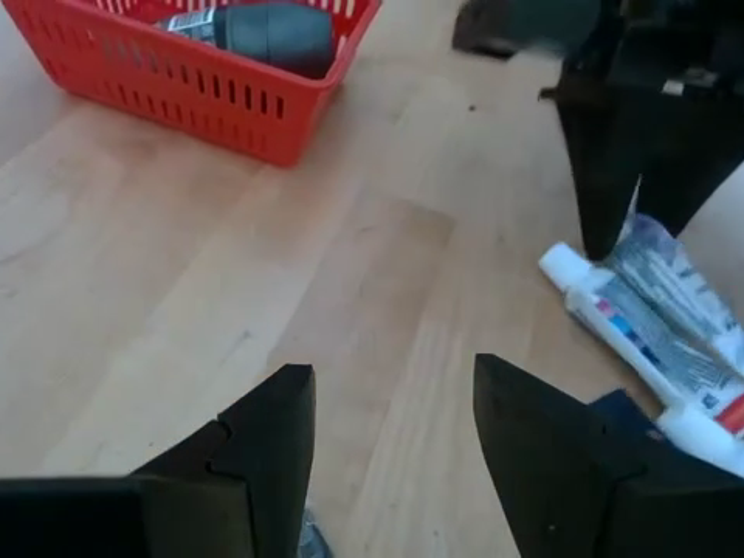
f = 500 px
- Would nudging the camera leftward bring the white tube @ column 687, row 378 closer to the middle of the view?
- No
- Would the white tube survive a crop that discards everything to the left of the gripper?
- Yes
